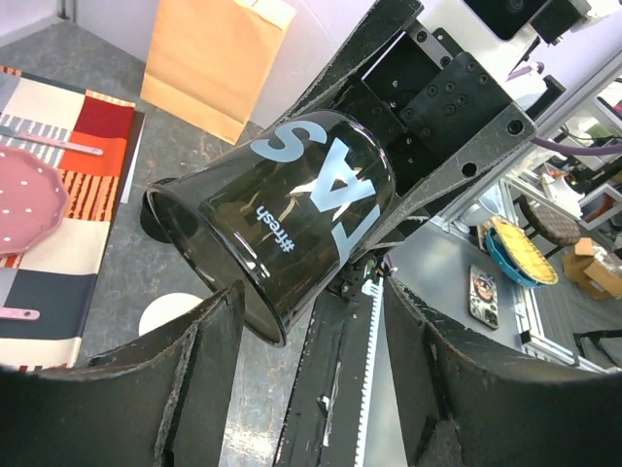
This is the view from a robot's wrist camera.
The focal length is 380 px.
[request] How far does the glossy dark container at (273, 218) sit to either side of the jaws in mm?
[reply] 13 millimeters left
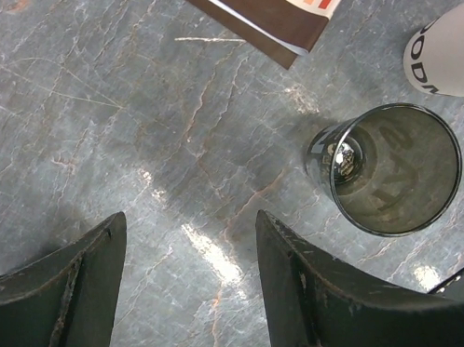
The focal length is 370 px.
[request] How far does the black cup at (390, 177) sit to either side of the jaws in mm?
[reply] 164 millimeters right
